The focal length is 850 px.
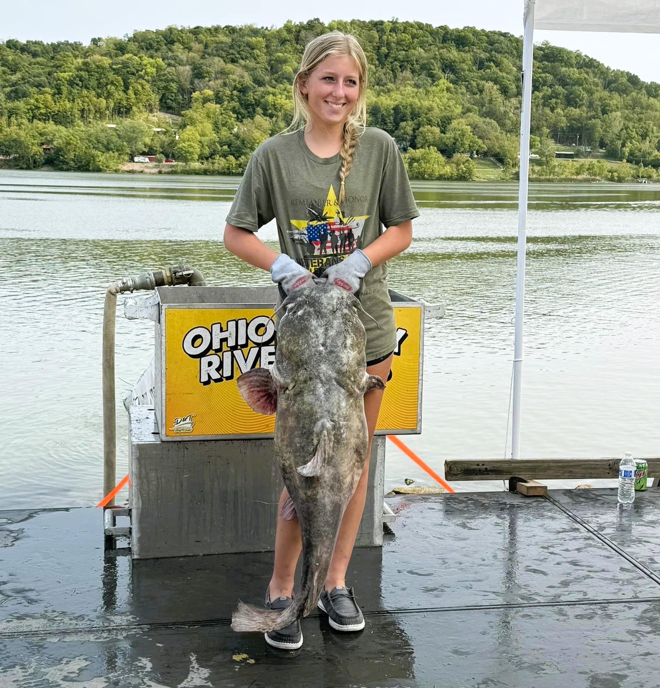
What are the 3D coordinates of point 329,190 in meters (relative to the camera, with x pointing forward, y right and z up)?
(2.96, 0.00, 0.53)

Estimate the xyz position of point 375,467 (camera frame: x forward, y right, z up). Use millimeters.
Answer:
(3799, 204, -551)

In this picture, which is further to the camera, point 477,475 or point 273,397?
point 477,475

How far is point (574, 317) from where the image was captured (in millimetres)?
18547

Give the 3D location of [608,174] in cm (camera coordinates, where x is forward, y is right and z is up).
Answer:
(5450, 1779, 1084)

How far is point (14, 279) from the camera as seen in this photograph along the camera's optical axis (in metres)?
21.5

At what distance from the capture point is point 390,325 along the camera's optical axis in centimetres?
314

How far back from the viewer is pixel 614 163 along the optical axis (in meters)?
53.2

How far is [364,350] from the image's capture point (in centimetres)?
290

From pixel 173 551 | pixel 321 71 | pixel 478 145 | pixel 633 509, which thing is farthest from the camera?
pixel 478 145

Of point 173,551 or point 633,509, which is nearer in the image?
point 173,551

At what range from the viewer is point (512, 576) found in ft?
11.6

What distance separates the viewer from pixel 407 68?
52062mm

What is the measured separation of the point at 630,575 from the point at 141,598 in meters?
2.00

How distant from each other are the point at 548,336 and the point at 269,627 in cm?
1462

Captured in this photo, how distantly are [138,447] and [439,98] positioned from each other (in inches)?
1826

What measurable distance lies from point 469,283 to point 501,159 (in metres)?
38.0

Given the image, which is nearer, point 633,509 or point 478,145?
point 633,509

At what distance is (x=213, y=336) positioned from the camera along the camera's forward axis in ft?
11.9

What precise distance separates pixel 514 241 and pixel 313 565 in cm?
3067

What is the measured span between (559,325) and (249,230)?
15.5 m

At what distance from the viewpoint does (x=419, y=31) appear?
58188 mm

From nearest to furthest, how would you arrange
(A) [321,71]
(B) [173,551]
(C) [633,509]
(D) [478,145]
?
(A) [321,71]
(B) [173,551]
(C) [633,509]
(D) [478,145]
